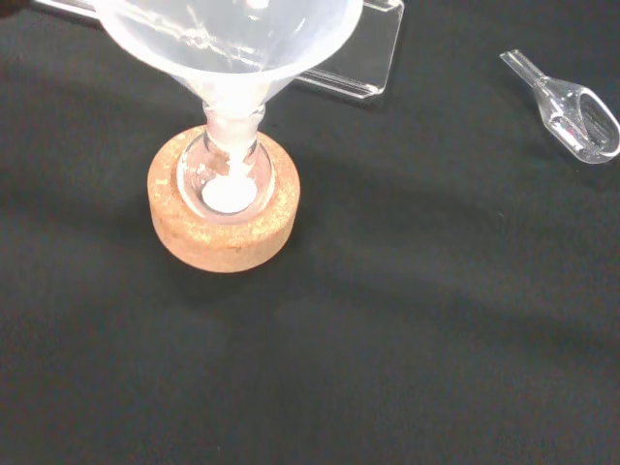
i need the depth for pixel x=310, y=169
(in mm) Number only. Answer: 358
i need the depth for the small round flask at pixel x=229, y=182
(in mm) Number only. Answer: 296
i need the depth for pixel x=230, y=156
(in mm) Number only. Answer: 279
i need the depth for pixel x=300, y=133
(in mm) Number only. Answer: 371
